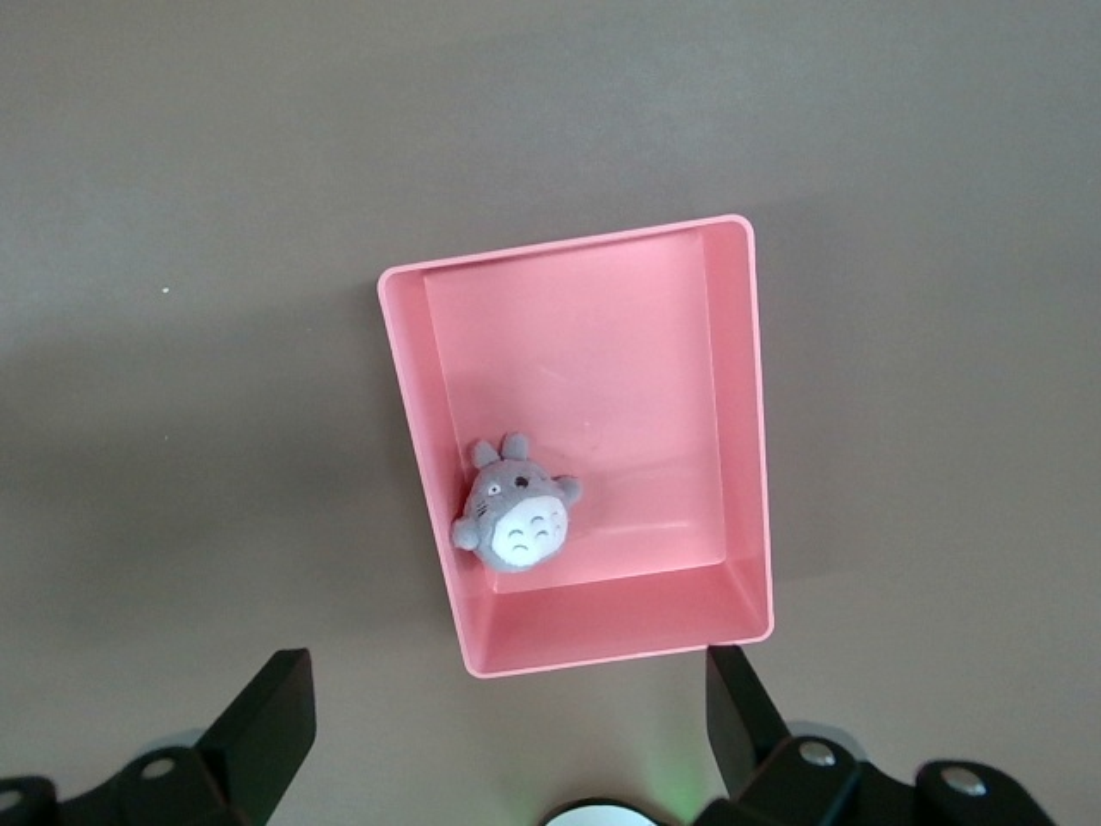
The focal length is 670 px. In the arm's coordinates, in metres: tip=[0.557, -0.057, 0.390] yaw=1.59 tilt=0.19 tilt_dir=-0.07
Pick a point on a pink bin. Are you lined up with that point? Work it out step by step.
Pink bin: at (609, 348)
Where the gripper would land: (543, 342)
Error right in the image ~ 0.054 m
Error up in the image ~ -0.005 m
Image right, in the arm's axes = (cos(yaw), sin(yaw)) = (cos(1.59), sin(1.59)) = (-0.019, 1.000)
Image up, in the arm's axes = (-sin(yaw), cos(yaw)) = (-1.000, -0.019)
Move = error right * image right + error up * image up = 0.054 * (-0.019, 1.000) + (-0.005) * (-1.000, -0.019) = (0.004, 0.054) m
New position = tip + move = (0.557, -0.057) + (0.004, 0.054) = (0.561, -0.003) m
Length of the move = sqrt(0.004**2 + 0.054**2) = 0.054 m
Lined up (within 0.02 m)? 0.054 >= 0.02, so no
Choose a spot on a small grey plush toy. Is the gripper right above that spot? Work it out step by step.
Small grey plush toy: at (513, 523)
Where the gripper would land: (543, 342)
Error right in the image ~ -0.022 m
Error up in the image ~ -0.126 m
Image right, in the arm's axes = (cos(yaw), sin(yaw)) = (cos(1.59), sin(1.59)) = (-0.019, 1.000)
Image up, in the arm's axes = (-sin(yaw), cos(yaw)) = (-1.000, -0.019)
Move = error right * image right + error up * image up = -0.022 * (-0.019, 1.000) + (-0.126) * (-1.000, -0.019) = (0.126, -0.020) m
New position = tip + move = (0.557, -0.057) + (0.126, -0.020) = (0.683, -0.077) m
Length of the move = sqrt(0.126**2 + (-0.020)**2) = 0.128 m
Lined up (within 0.02 m)? 0.128 >= 0.02, so no
